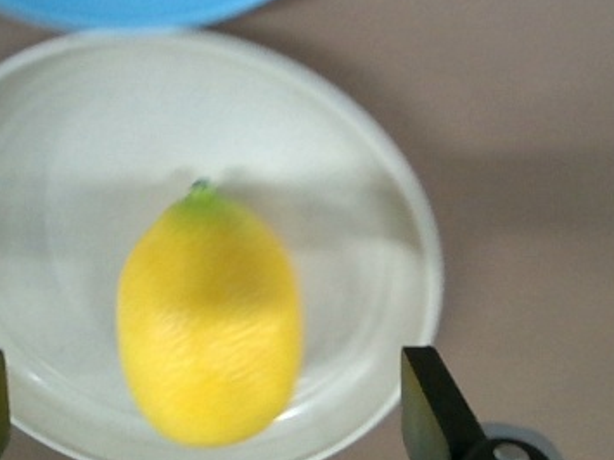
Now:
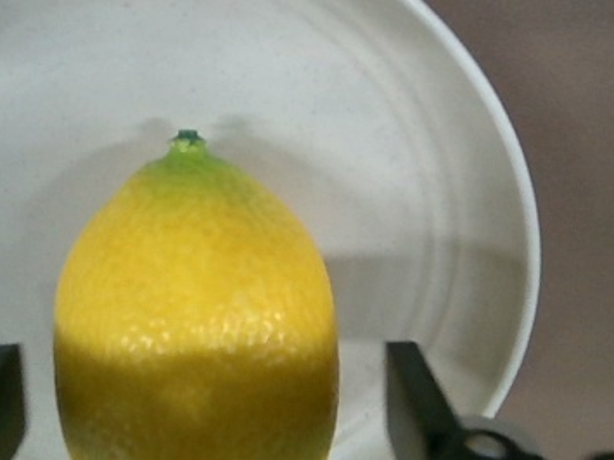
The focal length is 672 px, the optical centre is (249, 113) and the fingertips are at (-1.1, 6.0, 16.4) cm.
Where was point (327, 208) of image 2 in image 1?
[298, 221]
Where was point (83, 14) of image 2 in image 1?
[133, 104]
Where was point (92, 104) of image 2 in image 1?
[140, 159]
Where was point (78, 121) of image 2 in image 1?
[131, 169]
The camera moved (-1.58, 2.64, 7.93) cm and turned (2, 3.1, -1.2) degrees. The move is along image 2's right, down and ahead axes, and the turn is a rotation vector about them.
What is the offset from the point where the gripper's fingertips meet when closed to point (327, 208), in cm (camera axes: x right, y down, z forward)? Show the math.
Same point in image 1: (298, 221)
Lens distortion: small
Corrected for the turn = (298, 221) rotated by (-2, -3.1, 1.2) degrees = (259, 246)
Disparity in x = 259 − 327 = -68 px
Pixels from centre = 259 − 249 = 10 px
Depth = (focal length × move right − pixels from centre × move ahead) / disparity = (672 × (-1.58) − 10 × 7.93) / (-68) = (-1061.76 − 79.3) / (-68) = -1141.06 / (-68) = 16.8 cm
Right of the camera = (x − centre x) × depth / focal length = (327 − 249) × 16.8 / 672 = 2.0 cm
Down from the camera = (y − centre y) × depth / focal length = (208 − 113) × 16.8 / 672 = 2.4 cm
Offset = (right, down, depth) − fingertips = (2.0, 2.4, 16.8) − (-1.1, 6.0, 16.4) = (3.1, -3.6, 0.4) cm
Would the fingertips close on that exact spot? no
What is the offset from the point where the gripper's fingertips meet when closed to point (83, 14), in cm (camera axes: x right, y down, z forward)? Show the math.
Same point in image 1: (133, 104)
Lens distortion: small
Corrected for the turn = (133, 104) rotated by (-2, -3.1, 1.2) degrees = (95, 125)
Disparity in y = 125 − 14 = 111 px
Pixels from centre = 125 − 113 = 12 px
Depth = (focal length × move down − pixels from centre × move ahead) / disparity = (672 × 2.64 − 12 × 7.93) / 111 = (1774.08 − 95.16) / 111 = 1678.92 / 111 = 15.1 cm
Right of the camera = (x − centre x) × depth / focal length = (83 − 249) × 15.1 / 672 = -3.7 cm
Down from the camera = (y − centre y) × depth / focal length = (14 − 113) × 15.1 / 672 = -2.2 cm
Offset = (right, down, depth) − fingertips = (-3.7, -2.2, 15.1) − (-1.1, 6.0, 16.4) = (-2.6, -8.2, -1.3) cm
Would the fingertips close on that exact spot? no
